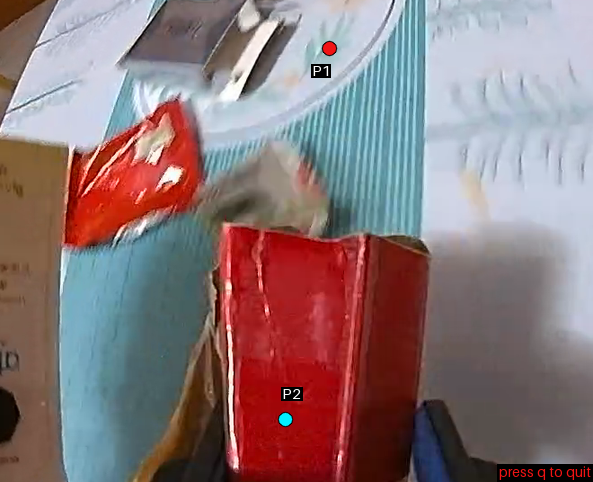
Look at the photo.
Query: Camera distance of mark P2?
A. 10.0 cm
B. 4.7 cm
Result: A
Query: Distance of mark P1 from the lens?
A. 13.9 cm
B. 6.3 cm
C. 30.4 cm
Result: C
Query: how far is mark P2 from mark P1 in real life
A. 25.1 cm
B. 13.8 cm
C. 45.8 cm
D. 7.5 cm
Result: A
